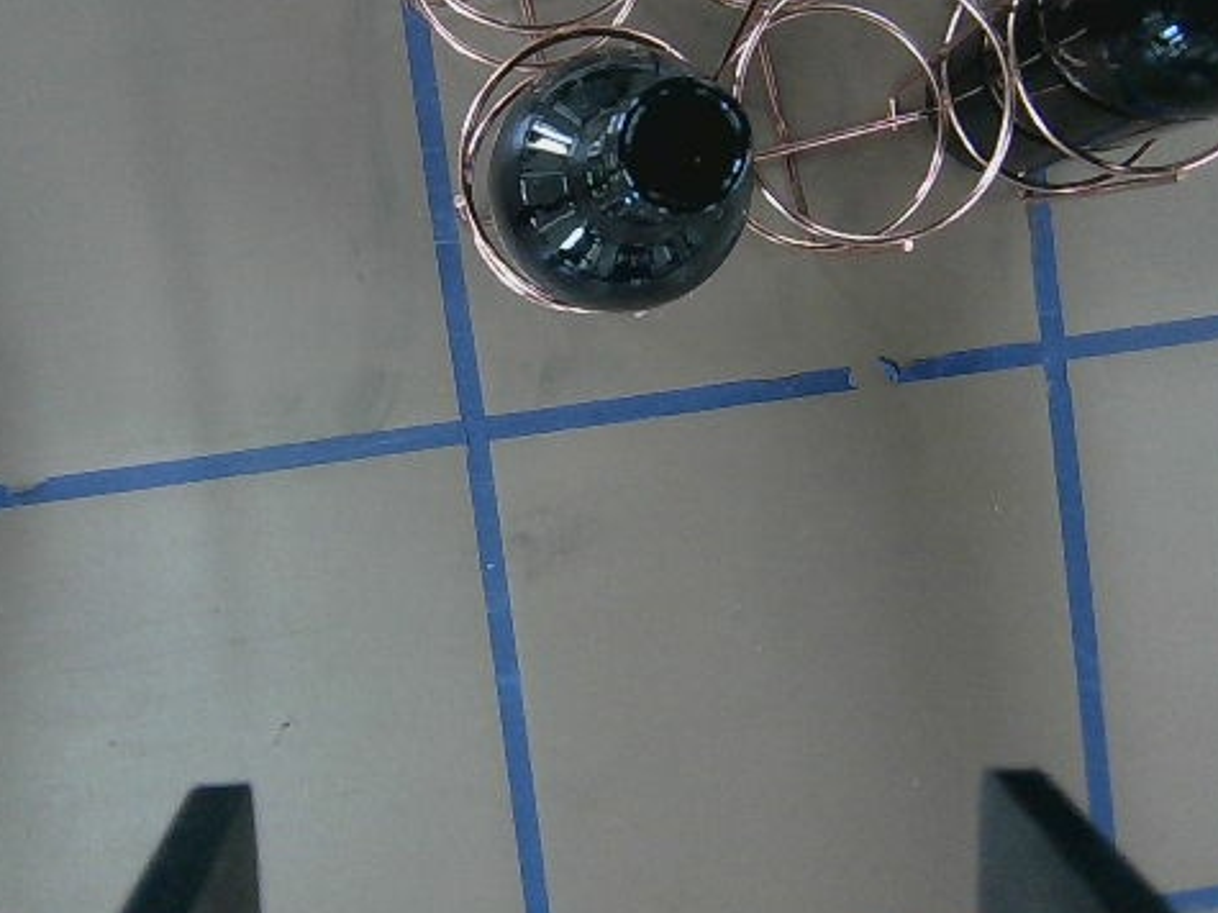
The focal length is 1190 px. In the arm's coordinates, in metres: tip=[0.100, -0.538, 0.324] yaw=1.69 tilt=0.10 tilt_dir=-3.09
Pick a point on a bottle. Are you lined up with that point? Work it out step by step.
Bottle: at (621, 185)
Spot straight below the gripper: (549, 513)
Gap right in the image ~ 0.009 m
Gap up in the image ~ 0.095 m
Image right, in the arm's axes = (cos(yaw), sin(yaw)) = (cos(1.69), sin(1.69)) = (-0.119, 0.993)
Image up, in the arm's axes = (-sin(yaw), cos(yaw)) = (-0.993, -0.119)
Move = gap right * image right + gap up * image up = 0.009 * (-0.119, 0.993) + 0.095 * (-0.993, -0.119) = (-0.095, -0.002) m
Target = tip + move = (0.100, -0.538) + (-0.095, -0.002) = (0.005, -0.540) m
Distance to move = sqrt((-0.095)**2 + (-0.002)**2) = 0.095 m
Lined up (within 0.02 m)? 0.095 >= 0.02, so no
